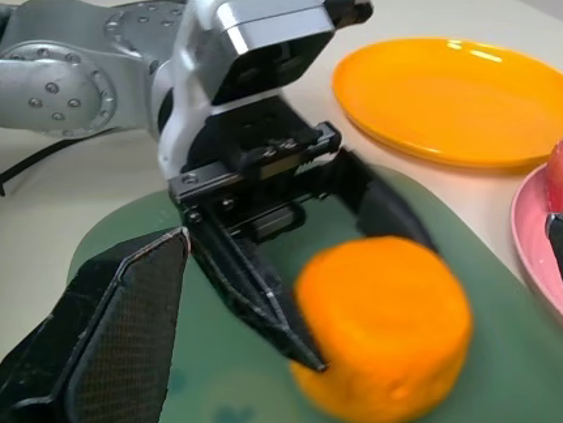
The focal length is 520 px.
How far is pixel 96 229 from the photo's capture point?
0.927 ft

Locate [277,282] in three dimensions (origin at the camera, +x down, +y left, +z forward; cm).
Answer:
(2.5, 0.1, 18.0)

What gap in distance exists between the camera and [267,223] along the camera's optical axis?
21.3 cm

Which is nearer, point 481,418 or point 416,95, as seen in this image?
point 481,418

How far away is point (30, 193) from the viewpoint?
31.0 cm

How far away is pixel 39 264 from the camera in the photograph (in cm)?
26.5

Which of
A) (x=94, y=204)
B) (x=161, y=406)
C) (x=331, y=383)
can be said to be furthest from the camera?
(x=94, y=204)

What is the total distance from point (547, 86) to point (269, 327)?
34.9 centimetres

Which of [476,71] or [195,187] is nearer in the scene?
[195,187]

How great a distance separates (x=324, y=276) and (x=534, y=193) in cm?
17.9

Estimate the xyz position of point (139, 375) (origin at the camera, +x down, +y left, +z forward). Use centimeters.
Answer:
(2.4, 2.1, 7.6)

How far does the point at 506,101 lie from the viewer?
40.6 centimetres

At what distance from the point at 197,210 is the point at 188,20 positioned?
6.6 cm

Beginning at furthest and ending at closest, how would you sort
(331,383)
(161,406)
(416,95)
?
(416,95) → (331,383) → (161,406)

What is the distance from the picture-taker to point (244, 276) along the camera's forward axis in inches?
7.05

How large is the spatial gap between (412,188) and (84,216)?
19.2 centimetres

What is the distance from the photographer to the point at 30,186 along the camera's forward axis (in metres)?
0.316

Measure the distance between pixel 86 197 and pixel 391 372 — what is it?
21.3cm

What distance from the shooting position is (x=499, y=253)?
0.871 ft

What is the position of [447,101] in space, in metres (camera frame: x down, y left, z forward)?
(-0.090, -0.135, 0.409)

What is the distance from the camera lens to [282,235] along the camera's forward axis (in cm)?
27.0

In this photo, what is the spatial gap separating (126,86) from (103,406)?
196mm

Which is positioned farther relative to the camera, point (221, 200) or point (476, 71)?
point (476, 71)
